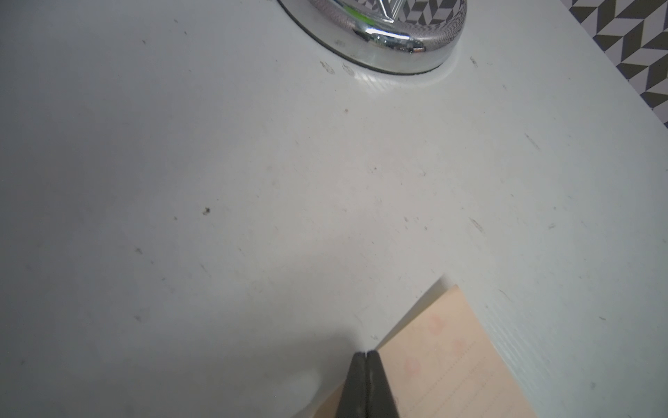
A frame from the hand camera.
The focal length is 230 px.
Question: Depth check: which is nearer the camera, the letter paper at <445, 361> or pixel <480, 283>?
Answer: the letter paper at <445, 361>

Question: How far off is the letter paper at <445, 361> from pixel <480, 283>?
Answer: 4.6 cm

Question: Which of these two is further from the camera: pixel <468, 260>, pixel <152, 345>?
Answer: pixel <468, 260>

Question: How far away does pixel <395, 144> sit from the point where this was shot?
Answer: 14.2 cm

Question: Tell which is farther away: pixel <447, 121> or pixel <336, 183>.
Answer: pixel <447, 121>

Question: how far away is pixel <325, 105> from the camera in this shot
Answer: 13.5 cm

